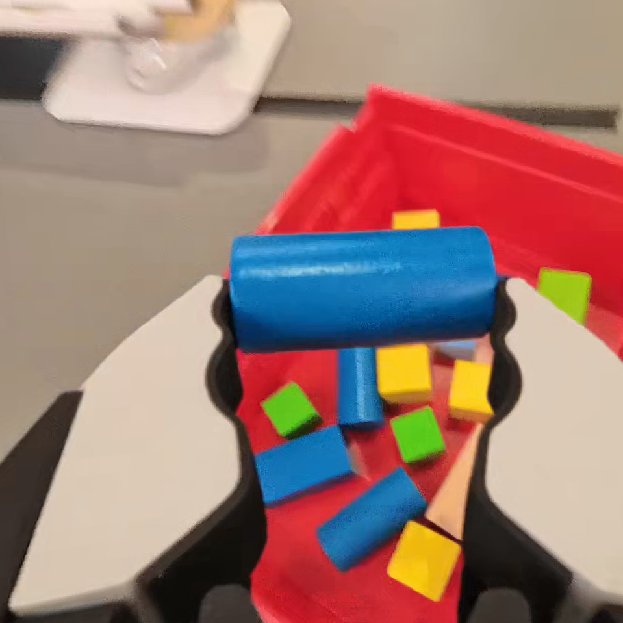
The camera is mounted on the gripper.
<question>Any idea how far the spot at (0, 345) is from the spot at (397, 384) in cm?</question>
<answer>about 33.4 cm</answer>
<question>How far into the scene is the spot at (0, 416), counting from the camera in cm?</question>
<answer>about 42.8 cm</answer>
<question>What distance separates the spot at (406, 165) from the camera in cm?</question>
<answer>about 35.5 cm</answer>
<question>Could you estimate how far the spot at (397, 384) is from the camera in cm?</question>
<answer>about 31.1 cm</answer>
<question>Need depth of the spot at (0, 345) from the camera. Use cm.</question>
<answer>about 45.8 cm</answer>
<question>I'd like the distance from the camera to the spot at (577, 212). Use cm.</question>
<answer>about 29.1 cm</answer>
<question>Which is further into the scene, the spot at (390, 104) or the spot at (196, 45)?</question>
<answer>the spot at (196, 45)</answer>
